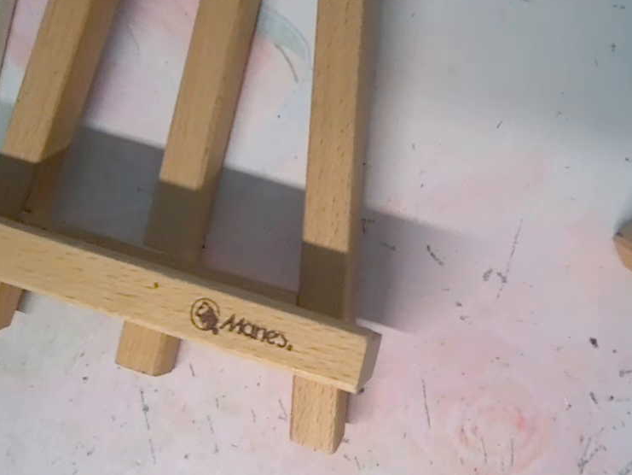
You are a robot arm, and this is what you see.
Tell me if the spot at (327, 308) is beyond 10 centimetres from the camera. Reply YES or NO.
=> YES
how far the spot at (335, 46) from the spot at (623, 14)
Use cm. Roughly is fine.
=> 12
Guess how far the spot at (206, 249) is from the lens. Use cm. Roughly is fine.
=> 26
